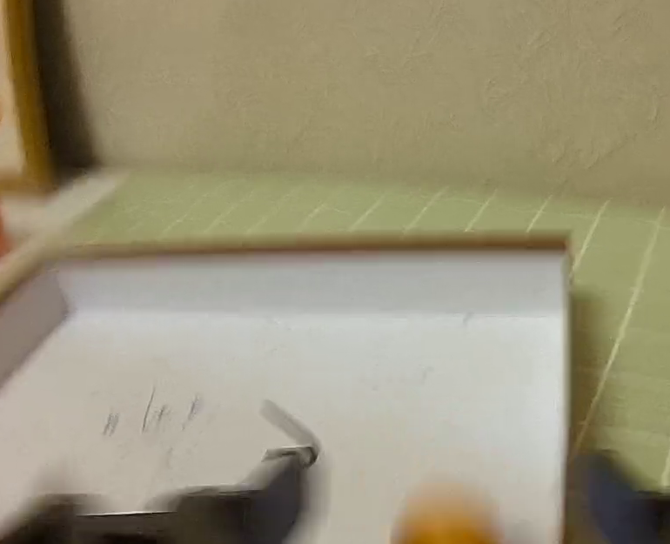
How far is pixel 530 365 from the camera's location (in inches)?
11.05

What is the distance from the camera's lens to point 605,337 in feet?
0.947

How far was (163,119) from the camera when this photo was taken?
633mm

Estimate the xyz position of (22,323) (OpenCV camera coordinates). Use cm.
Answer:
(-19.9, 2.9, 37.8)

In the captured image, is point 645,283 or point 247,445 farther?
point 645,283

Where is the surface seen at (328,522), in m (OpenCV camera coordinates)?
(-0.004, 0.092, 0.229)

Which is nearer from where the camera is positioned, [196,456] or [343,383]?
[196,456]

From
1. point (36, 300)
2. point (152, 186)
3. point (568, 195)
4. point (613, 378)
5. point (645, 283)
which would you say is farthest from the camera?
point (152, 186)

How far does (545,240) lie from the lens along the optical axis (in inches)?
11.47

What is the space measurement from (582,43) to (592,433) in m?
0.266

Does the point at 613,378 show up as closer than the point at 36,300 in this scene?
Yes

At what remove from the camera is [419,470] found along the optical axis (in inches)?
9.51

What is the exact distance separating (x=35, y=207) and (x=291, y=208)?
1.137 ft

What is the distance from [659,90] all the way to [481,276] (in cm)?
19.2

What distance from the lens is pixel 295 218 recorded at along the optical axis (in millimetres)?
452

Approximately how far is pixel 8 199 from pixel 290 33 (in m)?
0.423

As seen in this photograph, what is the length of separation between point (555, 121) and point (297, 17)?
0.220 metres

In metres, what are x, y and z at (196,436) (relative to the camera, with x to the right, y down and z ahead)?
(-0.064, 0.073, 0.283)

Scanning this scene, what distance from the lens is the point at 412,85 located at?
0.470 meters

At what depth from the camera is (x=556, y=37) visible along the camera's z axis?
0.393 m

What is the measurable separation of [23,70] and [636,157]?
0.601 m

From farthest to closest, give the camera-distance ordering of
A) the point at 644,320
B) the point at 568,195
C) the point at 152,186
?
1. the point at 152,186
2. the point at 568,195
3. the point at 644,320

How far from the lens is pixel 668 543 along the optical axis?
0.234 feet
